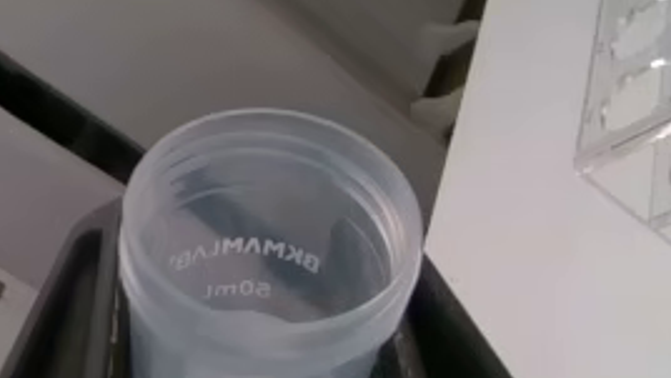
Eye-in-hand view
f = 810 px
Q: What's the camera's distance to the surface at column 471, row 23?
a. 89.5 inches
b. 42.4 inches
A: a.
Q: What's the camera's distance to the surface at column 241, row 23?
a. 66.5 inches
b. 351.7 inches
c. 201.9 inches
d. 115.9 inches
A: a.
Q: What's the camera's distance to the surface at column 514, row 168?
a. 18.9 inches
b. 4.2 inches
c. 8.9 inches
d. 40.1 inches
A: a.
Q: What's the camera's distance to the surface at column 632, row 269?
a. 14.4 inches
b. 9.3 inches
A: a.
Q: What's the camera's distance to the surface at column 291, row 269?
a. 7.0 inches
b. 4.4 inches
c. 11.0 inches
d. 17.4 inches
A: b.
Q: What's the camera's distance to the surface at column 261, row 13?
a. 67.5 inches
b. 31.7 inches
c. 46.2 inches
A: a.
